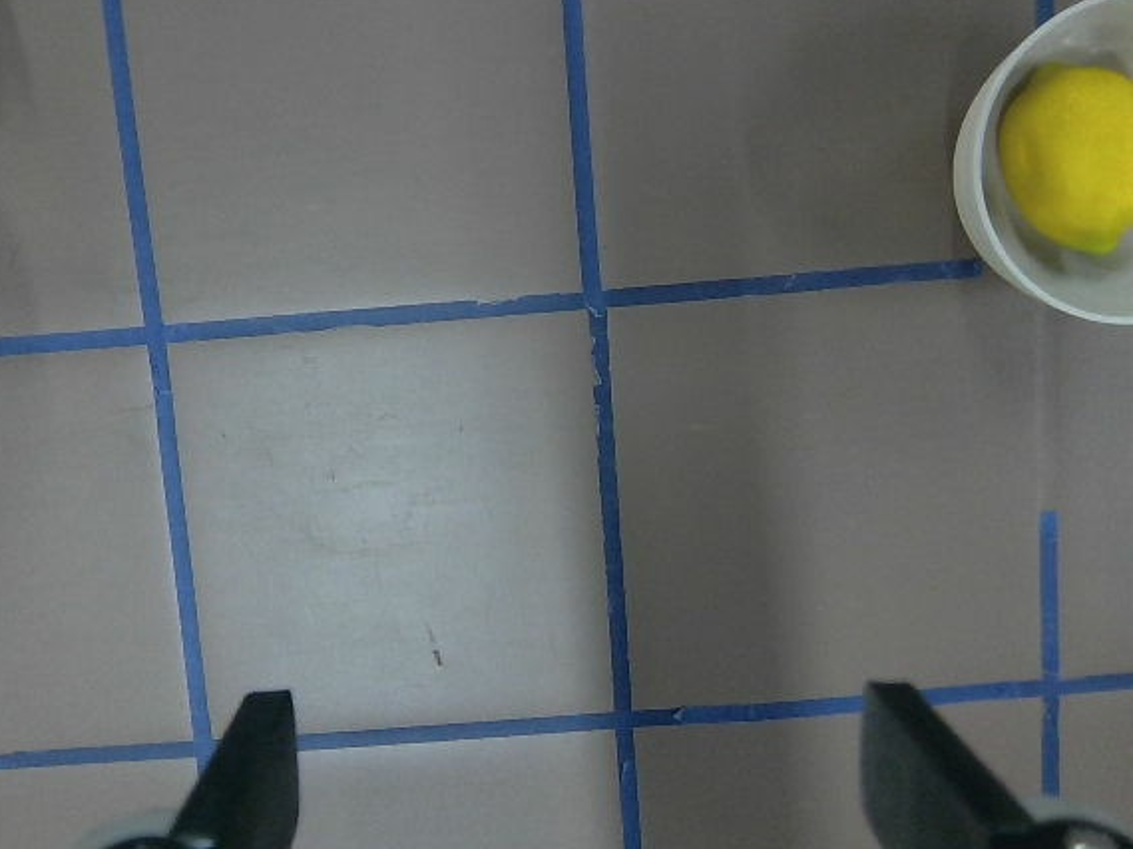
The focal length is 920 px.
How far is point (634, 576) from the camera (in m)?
0.52
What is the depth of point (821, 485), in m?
0.51
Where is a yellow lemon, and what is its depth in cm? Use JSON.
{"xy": [1068, 122], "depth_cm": 43.8}
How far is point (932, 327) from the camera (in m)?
0.50
